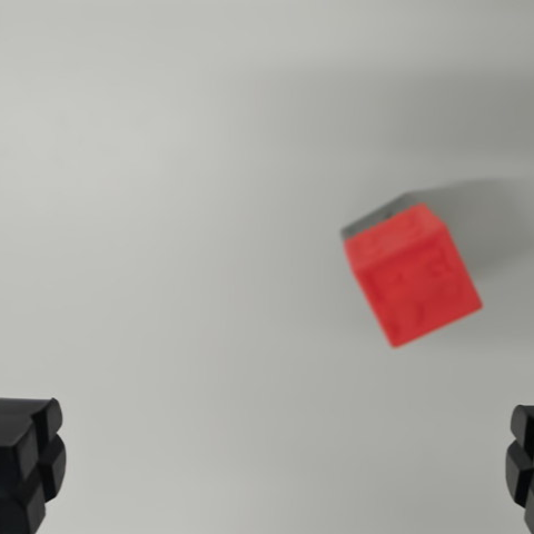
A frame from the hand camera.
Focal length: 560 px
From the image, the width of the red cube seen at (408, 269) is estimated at 5.4 centimeters.
